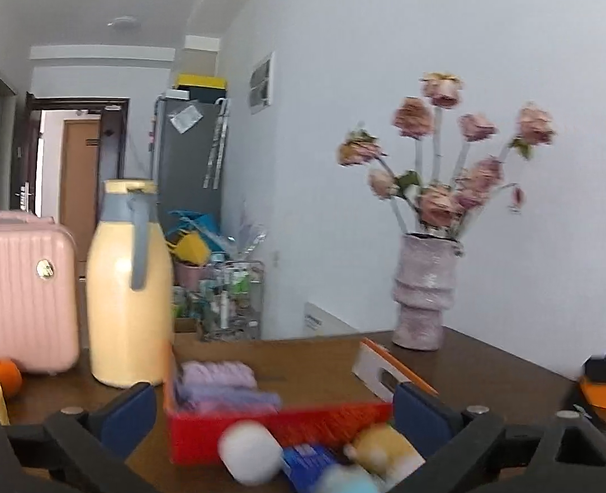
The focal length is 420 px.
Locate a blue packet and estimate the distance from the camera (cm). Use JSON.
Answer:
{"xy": [310, 464], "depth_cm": 39.3}

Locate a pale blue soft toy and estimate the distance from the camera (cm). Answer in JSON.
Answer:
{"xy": [346, 489], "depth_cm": 32.5}

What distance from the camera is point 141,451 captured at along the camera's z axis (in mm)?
417

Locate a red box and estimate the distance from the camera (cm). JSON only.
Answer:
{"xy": [279, 422], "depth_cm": 42.7}

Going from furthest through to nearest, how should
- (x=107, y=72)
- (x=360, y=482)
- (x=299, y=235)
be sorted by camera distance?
(x=107, y=72)
(x=299, y=235)
(x=360, y=482)

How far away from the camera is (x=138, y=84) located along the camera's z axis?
14.371 ft

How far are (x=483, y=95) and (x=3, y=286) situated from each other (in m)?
1.11

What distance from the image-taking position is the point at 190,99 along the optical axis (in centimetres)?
313.7

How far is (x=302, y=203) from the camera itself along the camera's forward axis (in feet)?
6.45

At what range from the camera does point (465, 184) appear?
2.460 feet

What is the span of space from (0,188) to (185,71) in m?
2.12

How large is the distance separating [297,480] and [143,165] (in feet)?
15.31

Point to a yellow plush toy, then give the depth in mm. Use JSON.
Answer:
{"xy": [383, 450], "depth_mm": 395}

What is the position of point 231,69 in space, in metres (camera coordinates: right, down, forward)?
(-0.572, -1.478, 3.209)

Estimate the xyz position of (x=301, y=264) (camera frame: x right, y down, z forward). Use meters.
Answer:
(-0.009, 0.087, 1.967)

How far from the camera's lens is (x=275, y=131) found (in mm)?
2286

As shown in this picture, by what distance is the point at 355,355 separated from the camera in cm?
70.0

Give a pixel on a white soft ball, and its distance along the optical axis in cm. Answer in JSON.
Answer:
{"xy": [251, 453], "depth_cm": 38.2}

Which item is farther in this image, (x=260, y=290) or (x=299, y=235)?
(x=260, y=290)

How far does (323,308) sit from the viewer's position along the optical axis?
68.92 inches

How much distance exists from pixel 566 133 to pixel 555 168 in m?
0.08

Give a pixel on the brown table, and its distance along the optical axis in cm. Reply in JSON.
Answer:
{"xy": [492, 375], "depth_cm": 73.0}

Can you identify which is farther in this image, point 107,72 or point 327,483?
point 107,72
